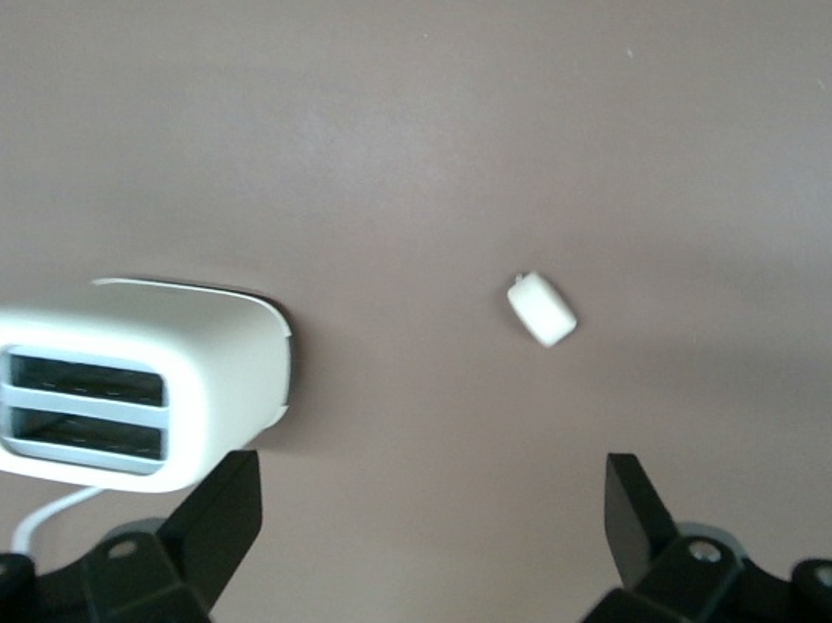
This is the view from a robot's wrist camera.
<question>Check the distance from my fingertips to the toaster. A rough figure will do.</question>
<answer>Approximately 39 cm</answer>
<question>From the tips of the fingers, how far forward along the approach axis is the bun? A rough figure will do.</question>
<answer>Approximately 36 cm</answer>
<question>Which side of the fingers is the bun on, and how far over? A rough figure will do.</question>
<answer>7 cm right</answer>
